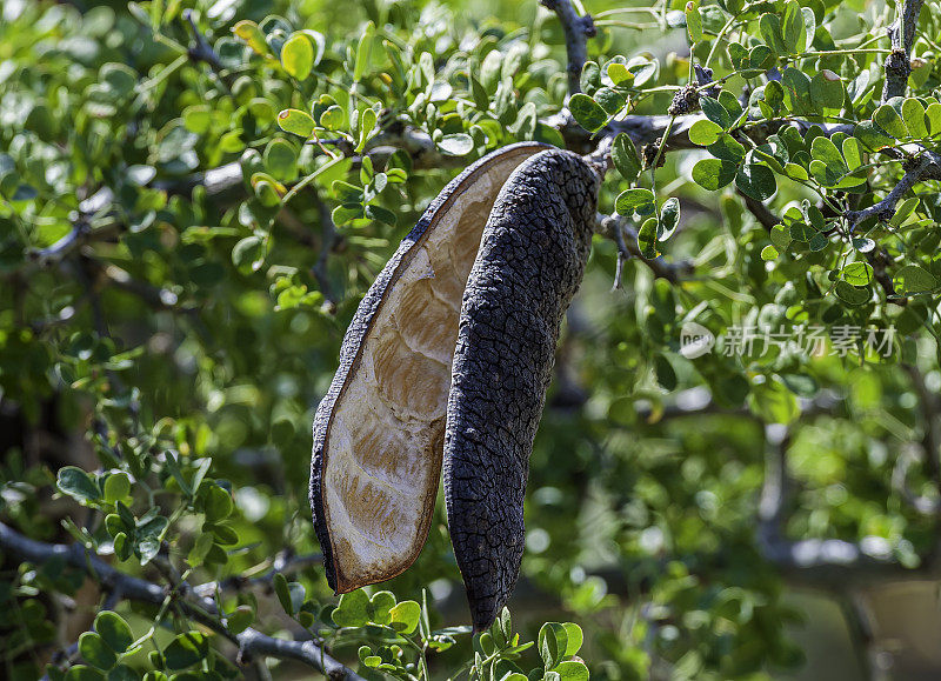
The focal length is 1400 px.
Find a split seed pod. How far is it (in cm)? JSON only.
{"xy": [462, 398], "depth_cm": 32.4}
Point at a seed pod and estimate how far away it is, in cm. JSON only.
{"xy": [512, 365], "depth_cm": 33.2}
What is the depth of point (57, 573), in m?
0.432
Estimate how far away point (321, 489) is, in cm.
32.7
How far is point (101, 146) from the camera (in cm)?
46.8
